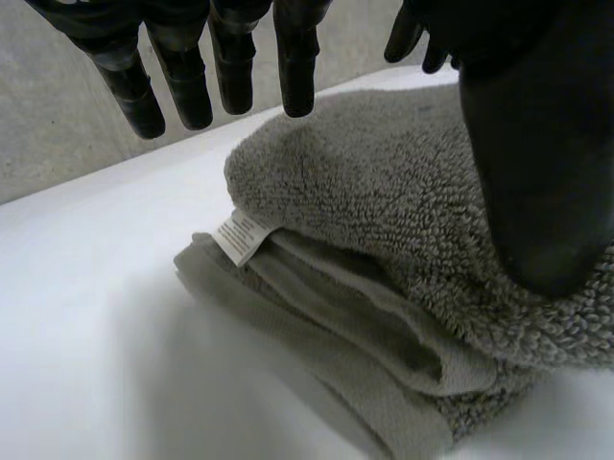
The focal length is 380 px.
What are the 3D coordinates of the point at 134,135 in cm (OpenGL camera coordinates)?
(-29.0, 16.4, -62.9)

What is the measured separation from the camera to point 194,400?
18.7cm

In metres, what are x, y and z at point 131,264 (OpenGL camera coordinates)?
(-0.144, -0.025, -0.307)

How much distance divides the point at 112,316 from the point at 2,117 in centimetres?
45.3

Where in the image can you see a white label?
[241, 235]

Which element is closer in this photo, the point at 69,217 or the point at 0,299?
the point at 0,299

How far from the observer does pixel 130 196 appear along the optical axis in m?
0.454

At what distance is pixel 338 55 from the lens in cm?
83.8

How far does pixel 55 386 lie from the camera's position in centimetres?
20.8

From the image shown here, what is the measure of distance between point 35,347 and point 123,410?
0.095 m

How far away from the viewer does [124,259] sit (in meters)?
0.317

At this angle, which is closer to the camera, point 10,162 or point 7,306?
point 7,306

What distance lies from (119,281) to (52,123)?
0.410 meters

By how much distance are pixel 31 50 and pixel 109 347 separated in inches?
20.12

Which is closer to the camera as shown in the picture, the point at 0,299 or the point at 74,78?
the point at 0,299

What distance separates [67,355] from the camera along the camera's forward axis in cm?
22.7

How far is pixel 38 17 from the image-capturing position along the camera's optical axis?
0.516m

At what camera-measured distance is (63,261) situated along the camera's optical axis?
1.093 ft
